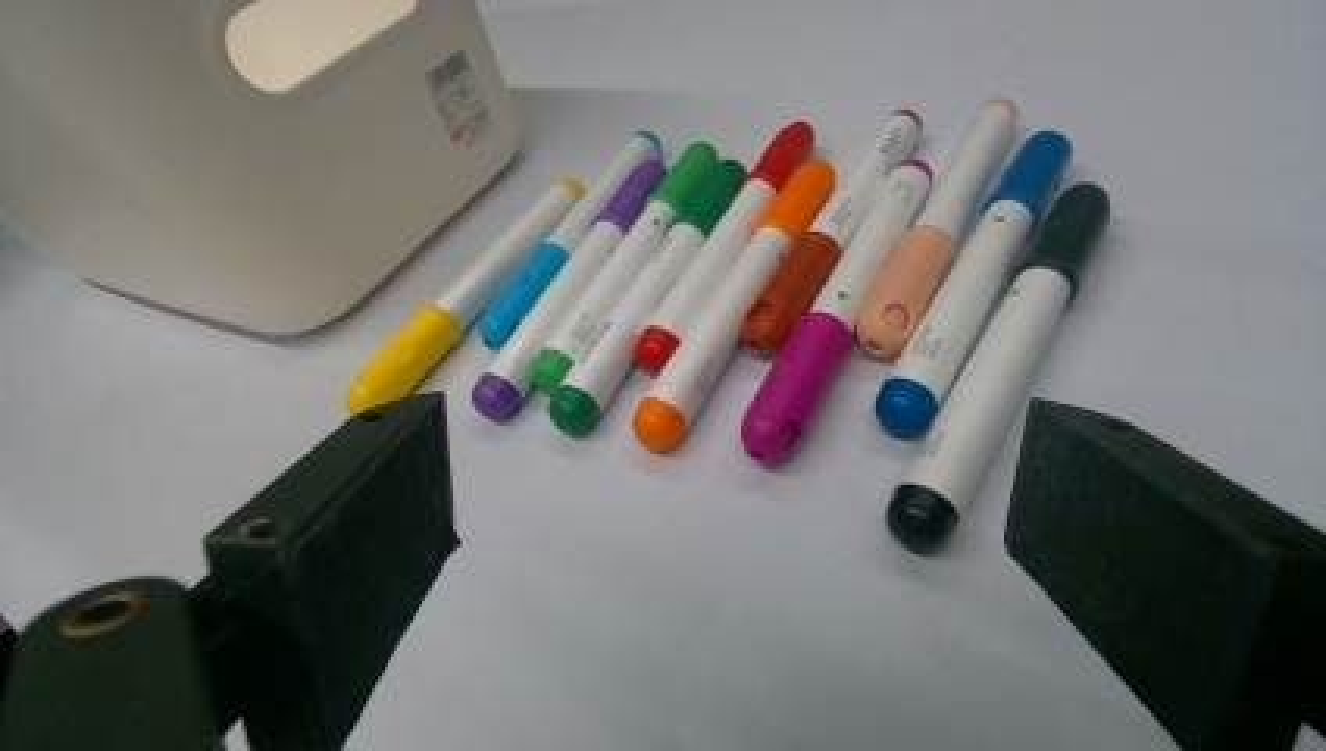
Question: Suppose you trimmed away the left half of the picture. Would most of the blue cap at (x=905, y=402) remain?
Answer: Yes.

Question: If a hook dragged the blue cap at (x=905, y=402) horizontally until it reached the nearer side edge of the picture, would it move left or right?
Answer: Right.

